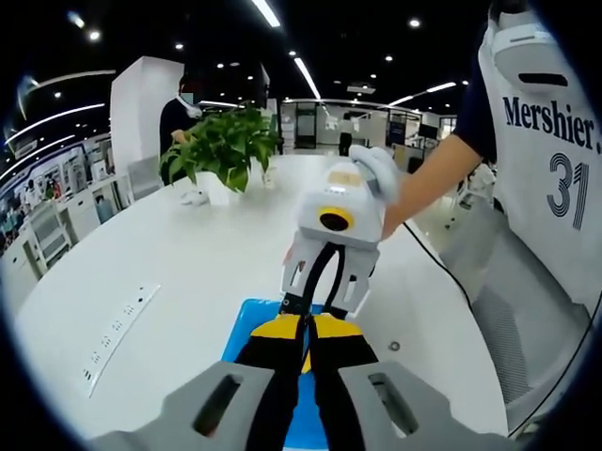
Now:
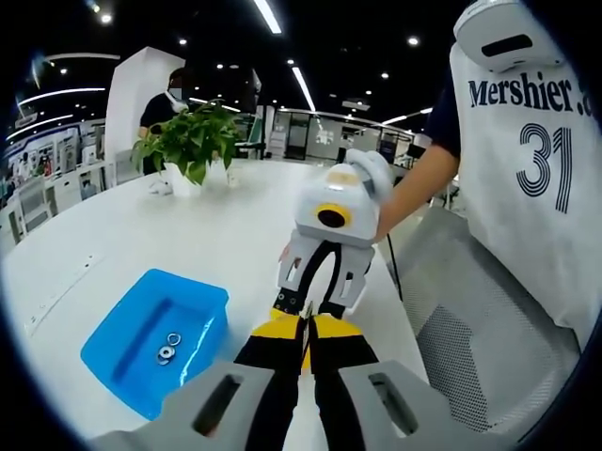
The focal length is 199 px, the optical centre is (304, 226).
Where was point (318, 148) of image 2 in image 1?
[327, 135]
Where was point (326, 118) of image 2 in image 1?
[332, 105]
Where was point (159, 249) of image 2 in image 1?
[224, 267]
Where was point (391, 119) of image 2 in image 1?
[398, 100]
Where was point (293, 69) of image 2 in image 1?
[296, 59]
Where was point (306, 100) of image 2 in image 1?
[310, 88]
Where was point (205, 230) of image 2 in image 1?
[265, 240]
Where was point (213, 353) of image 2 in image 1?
hidden
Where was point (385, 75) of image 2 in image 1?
[389, 58]
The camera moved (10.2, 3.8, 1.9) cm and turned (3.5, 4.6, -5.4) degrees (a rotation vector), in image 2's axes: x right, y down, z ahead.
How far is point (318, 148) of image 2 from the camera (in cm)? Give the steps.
In image 1: (327, 135)
Lens distortion: too large to triangulate
Depth ≈ 540.3 cm
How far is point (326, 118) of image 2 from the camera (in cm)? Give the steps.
In image 1: (332, 105)
Lens distortion: too large to triangulate
Depth ≈ 508.3 cm
